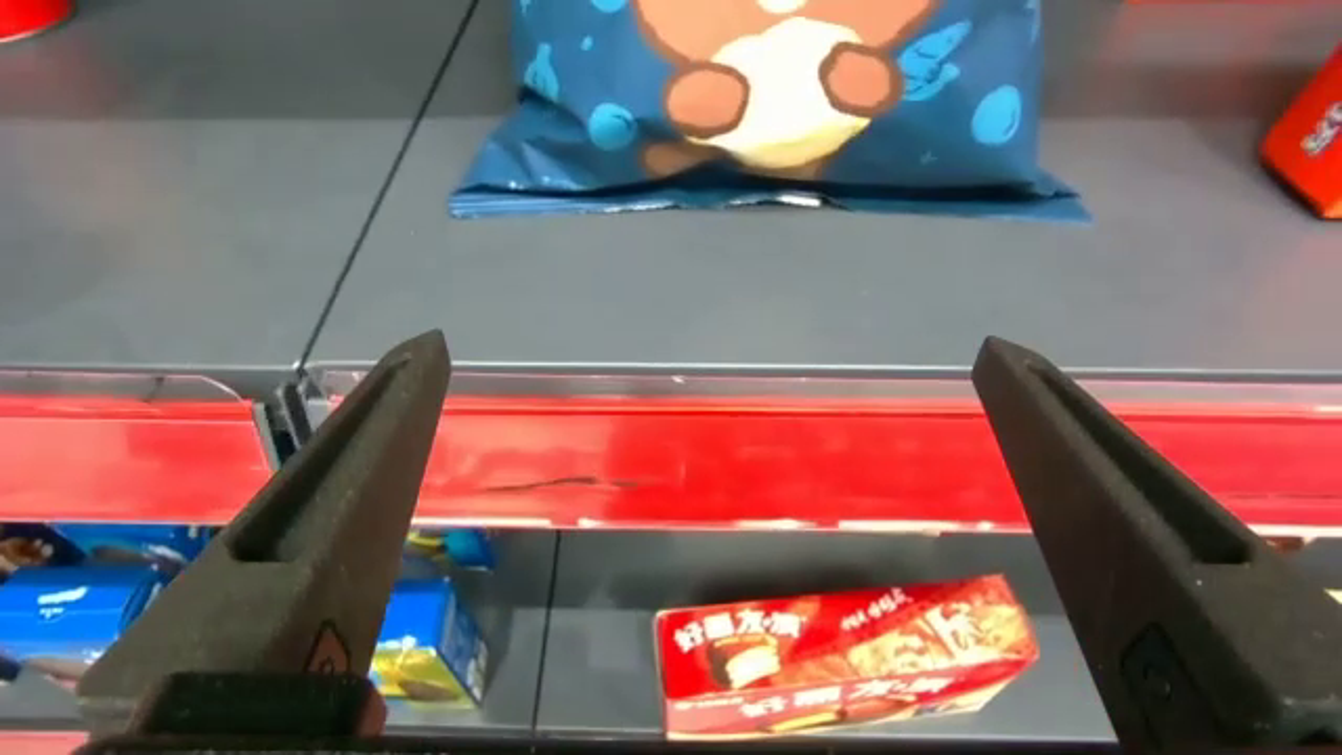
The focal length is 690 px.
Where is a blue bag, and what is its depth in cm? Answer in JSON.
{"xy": [705, 103], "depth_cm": 20.1}
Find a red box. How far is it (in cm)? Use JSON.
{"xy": [1303, 145], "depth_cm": 23.5}
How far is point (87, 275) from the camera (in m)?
0.22
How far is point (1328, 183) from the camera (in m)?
0.23
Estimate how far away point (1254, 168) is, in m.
0.24
